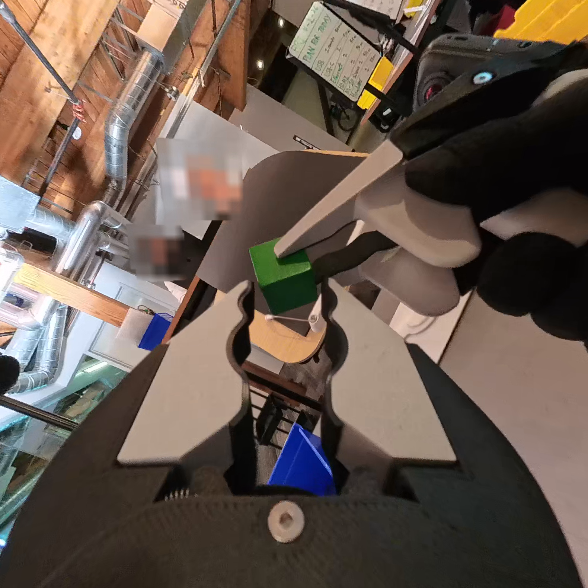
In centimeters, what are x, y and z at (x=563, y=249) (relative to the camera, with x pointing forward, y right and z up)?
(10.7, 9.3, 1.5)

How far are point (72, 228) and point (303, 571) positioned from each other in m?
3.513

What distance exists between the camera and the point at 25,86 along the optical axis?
2563 millimetres

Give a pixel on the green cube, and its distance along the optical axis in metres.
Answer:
[283,279], 0.132 metres

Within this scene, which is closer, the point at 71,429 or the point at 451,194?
the point at 451,194

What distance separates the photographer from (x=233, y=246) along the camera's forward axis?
0.593m

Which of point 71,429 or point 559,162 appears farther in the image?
point 71,429

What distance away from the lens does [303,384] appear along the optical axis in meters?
3.019

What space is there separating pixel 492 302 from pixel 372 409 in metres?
0.088

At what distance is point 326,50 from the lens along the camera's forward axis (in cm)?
122.7

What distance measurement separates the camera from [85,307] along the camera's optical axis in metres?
2.525

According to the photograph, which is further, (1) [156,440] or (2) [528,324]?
(2) [528,324]

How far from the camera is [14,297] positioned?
2.939m

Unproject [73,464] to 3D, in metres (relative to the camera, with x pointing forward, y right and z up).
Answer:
(0.058, -0.045, -0.035)

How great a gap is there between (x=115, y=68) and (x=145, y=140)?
0.747 meters

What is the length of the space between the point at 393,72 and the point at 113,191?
292.7 cm

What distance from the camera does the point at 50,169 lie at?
8.539 feet

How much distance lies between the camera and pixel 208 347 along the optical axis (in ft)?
0.296
